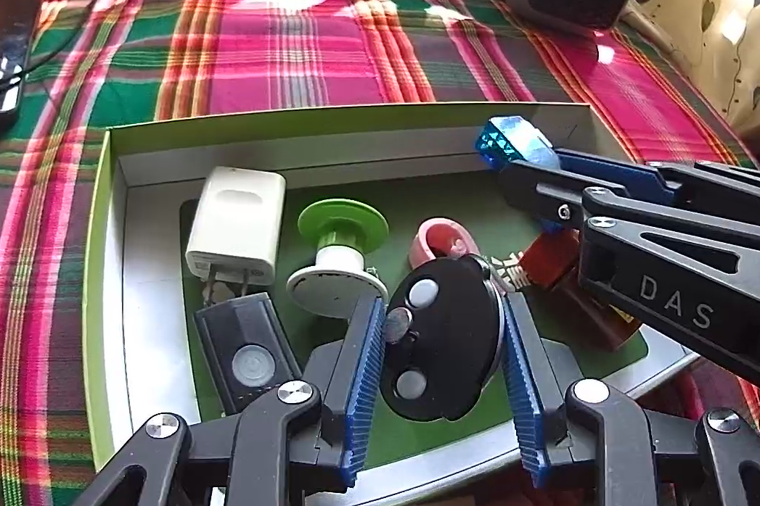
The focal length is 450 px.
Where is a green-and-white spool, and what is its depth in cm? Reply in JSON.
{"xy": [341, 246], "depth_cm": 15.0}
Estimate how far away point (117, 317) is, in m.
0.12
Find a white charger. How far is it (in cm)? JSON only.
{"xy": [236, 225], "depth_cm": 14.8}
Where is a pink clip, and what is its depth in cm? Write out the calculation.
Position in the image: (439, 239)
Edge pixels: (410, 246), (469, 232)
Span in the image = sqrt((469 - 410)**2 + (246 - 232)**2) = 61 px
Real span ~ 2.5 cm
Depth = focal length * real span / span in the image = 450 * 2.5 / 61 = 18.4 cm
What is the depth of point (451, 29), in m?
0.33
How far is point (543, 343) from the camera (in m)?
0.10
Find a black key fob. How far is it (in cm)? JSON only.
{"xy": [439, 348], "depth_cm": 10.8}
